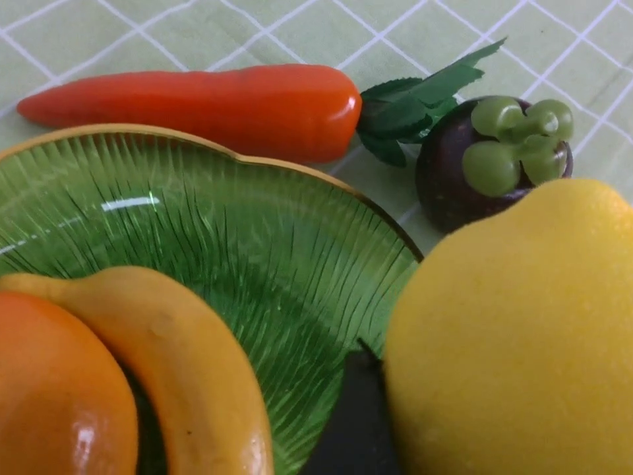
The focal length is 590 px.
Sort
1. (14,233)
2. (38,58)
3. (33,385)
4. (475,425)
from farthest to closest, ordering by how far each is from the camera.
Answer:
(38,58) → (14,233) → (33,385) → (475,425)

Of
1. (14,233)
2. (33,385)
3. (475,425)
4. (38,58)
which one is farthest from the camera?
(38,58)

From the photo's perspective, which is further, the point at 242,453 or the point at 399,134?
the point at 399,134

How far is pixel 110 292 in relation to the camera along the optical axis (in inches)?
7.63

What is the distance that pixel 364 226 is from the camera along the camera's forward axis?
0.729ft

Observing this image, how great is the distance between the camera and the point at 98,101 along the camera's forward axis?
0.799ft

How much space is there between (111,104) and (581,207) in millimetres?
201

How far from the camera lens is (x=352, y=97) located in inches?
9.74

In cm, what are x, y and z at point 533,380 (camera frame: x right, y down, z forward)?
(3.1, 2.0, 8.4)

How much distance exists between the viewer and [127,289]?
19.4cm

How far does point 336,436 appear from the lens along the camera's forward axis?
85 millimetres

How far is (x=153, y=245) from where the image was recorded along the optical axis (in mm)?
233

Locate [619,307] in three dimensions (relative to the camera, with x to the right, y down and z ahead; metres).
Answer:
(0.042, 0.010, 0.084)

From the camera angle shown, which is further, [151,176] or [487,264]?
[151,176]

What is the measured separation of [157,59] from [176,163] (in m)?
0.084

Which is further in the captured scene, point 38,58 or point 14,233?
point 38,58

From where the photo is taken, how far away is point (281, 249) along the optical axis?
23.9 cm

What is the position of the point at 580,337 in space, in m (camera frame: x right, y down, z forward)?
(0.037, 0.014, 0.084)

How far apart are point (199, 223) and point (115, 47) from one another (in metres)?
0.110

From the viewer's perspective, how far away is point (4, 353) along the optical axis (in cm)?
16.7

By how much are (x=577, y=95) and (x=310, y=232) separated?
0.618 ft

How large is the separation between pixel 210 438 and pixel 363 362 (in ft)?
0.292

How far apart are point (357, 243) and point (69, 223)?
110mm
